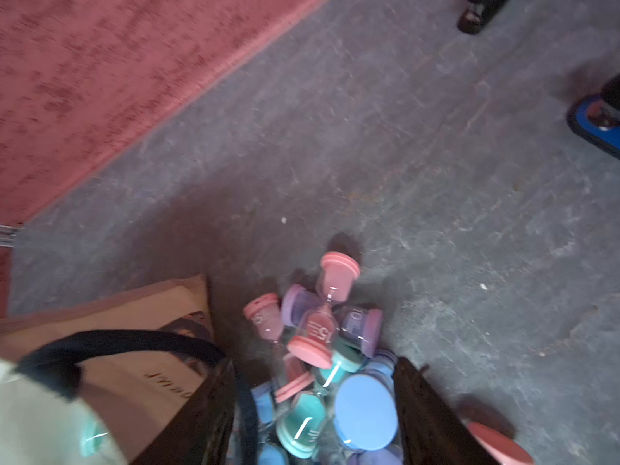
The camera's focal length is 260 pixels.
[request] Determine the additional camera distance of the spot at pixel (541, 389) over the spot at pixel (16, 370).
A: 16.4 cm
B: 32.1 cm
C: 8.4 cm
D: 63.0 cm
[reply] C
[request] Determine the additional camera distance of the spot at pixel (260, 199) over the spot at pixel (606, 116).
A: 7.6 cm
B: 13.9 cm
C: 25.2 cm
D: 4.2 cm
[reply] B
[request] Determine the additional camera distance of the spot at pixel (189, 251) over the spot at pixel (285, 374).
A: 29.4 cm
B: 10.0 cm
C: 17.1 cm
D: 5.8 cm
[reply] B
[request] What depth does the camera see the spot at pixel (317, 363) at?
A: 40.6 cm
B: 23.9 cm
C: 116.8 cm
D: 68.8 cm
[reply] B
